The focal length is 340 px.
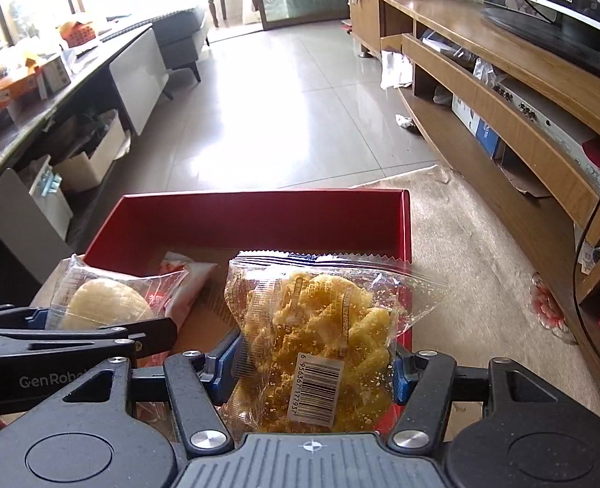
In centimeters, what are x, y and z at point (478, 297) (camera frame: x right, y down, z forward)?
(15.0, 4.4, 26.0)

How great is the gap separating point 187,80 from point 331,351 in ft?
6.003

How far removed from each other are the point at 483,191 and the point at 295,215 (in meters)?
0.437

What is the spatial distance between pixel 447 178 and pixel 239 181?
2.077 feet

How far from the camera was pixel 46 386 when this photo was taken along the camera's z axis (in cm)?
8.9

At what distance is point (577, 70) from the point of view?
34.7 cm

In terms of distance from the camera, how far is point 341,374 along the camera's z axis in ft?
0.336

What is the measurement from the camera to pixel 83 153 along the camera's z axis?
688mm

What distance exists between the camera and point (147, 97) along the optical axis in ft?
3.557

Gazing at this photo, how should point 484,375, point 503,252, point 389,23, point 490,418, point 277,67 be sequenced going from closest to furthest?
point 490,418 < point 484,375 < point 503,252 < point 389,23 < point 277,67

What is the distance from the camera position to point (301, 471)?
4.7 centimetres

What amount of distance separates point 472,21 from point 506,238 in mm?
543

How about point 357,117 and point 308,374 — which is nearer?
point 308,374

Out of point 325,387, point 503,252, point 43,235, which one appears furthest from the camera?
point 43,235

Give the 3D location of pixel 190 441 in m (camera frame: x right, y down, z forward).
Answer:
(-0.021, 0.037, 0.054)

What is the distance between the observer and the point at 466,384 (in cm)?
8.0

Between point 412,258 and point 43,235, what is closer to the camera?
point 412,258

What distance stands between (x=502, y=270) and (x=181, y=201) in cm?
30.2

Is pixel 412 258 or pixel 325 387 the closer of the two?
pixel 325 387

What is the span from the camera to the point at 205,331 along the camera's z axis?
0.922 feet

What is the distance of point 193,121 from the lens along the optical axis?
3.949ft

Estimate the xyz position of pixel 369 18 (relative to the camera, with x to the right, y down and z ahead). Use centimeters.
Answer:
(25.9, -88.2, 111.0)

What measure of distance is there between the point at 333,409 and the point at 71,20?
6.727 feet
